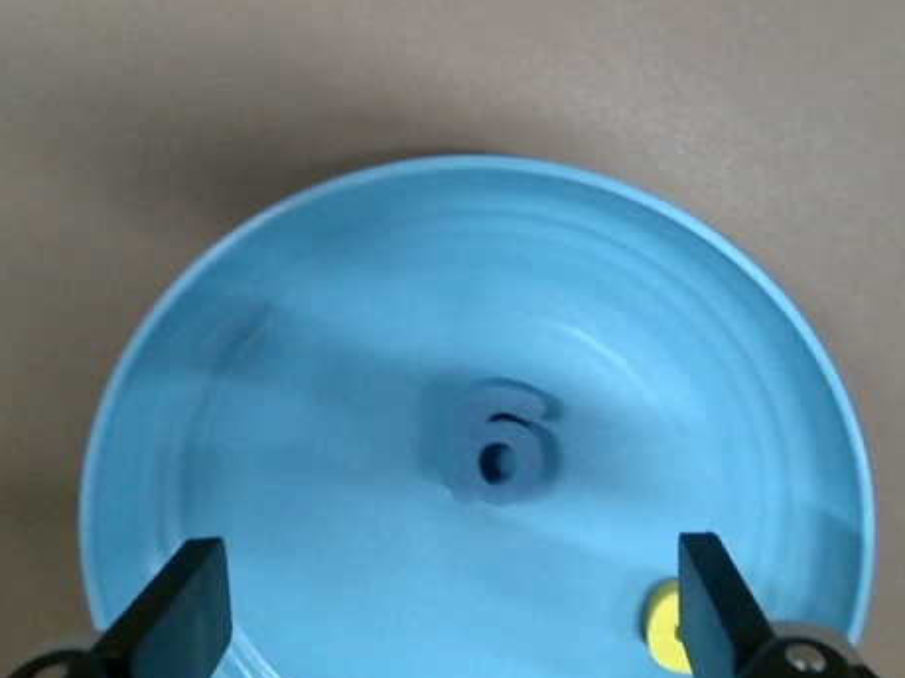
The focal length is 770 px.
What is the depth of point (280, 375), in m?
0.200
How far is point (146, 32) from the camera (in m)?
0.194
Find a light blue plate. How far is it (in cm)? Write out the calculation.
Position in the image: (284, 416)
Endpoints: (91, 446), (862, 446)
Size in the image = 862 − 91 = 771 px
Physical size ≈ 18.6 cm
Distance from the camera = focal length × physical size / size in the image = 770 × 18.6 / 771 = 18.6 cm
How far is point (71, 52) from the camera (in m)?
0.195
